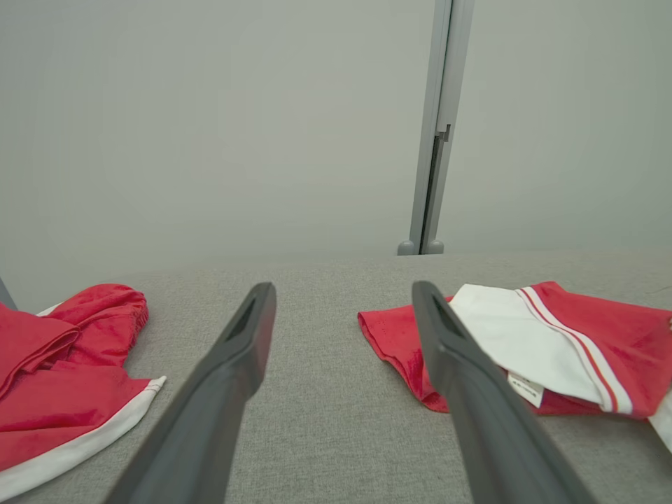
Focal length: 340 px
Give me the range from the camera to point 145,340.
327 millimeters
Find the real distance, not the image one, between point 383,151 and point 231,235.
379 millimeters
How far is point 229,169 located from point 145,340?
466 millimeters
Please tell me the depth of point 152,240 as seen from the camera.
771 millimeters
